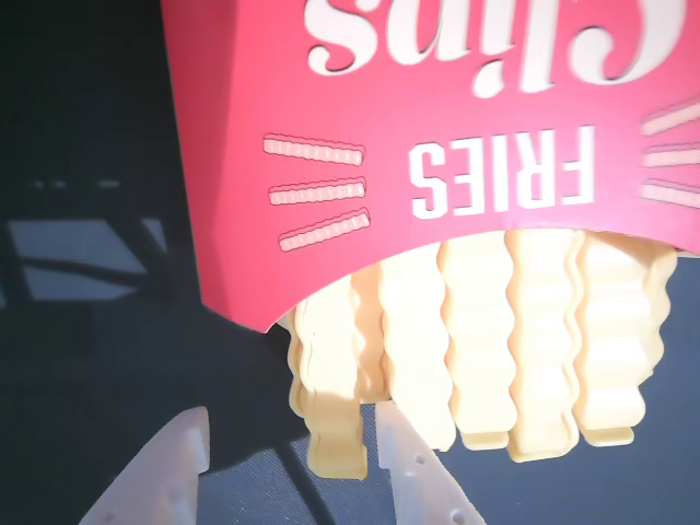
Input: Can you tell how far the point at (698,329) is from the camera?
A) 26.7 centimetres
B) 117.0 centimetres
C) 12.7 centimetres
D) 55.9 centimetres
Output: C
